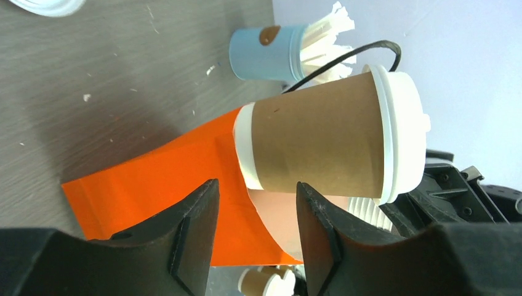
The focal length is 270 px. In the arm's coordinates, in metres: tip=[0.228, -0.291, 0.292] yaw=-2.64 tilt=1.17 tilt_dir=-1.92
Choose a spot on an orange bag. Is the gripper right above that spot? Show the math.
Orange bag: at (120, 195)
Going straight down, the gripper lands at: (33, 138)
Offset right in the image ≈ 0.020 m
Offset up in the image ≈ -0.050 m
Image right, in the arm's axes = (cos(yaw), sin(yaw)) = (cos(-2.64), sin(-2.64)) = (-0.877, -0.481)
Image up, in the arm's axes = (-sin(yaw), cos(yaw)) = (0.481, -0.877)
Move = offset right × image right + offset up × image up = 0.020 × (-0.877, -0.481) + (-0.050) × (0.481, -0.877) = (-0.042, 0.034) m
Target = tip + move = (0.228, -0.291) + (-0.042, 0.034) = (0.186, -0.257) m
Length of the move = √((-0.042)² + 0.034²) = 0.054 m
Lined up (within 0.02 m)? 0.054 ≥ 0.02, so no
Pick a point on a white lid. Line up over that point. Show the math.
White lid: at (407, 126)
Going straight down, the gripper lands at: (33, 138)
Offset right in the image ≈ 0.028 m
Offset up in the image ≈ 0.032 m
Image right, in the arm's axes = (cos(yaw), sin(yaw)) = (cos(-2.64), sin(-2.64)) = (-0.877, -0.481)
Image up, in the arm's axes = (-sin(yaw), cos(yaw)) = (0.481, -0.877)
Move = offset right × image right + offset up × image up = 0.028 × (-0.877, -0.481) + 0.032 × (0.481, -0.877) = (-0.009, -0.042) m
Target = tip + move = (0.228, -0.291) + (-0.009, -0.042) = (0.219, -0.333) m
Length of the move = √((-0.009)² + (-0.042)²) = 0.043 m
Already lined up (within 0.02 m)? 0.043 ≥ 0.02, so no
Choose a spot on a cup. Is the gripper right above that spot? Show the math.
Cup: at (265, 47)
Going straight down, the gripper lands at: (33, 138)
Offset right in the image ≈ 0.347 m
Offset up in the image ≈ 0.128 m
Image right, in the arm's axes = (cos(yaw), sin(yaw)) = (cos(-2.64), sin(-2.64)) = (-0.877, -0.481)
Image up, in the arm's axes = (-sin(yaw), cos(yaw)) = (0.481, -0.877)
Move = offset right × image right + offset up × image up = 0.347 × (-0.877, -0.481) + 0.128 × (0.481, -0.877) = (-0.243, -0.279) m
Target = tip + move = (0.228, -0.291) + (-0.243, -0.279) = (-0.015, -0.570) m
Length of the move = √((-0.243)² + (-0.279)²) = 0.370 m
Lined up (within 0.02 m)? 0.370 ≥ 0.02, so no
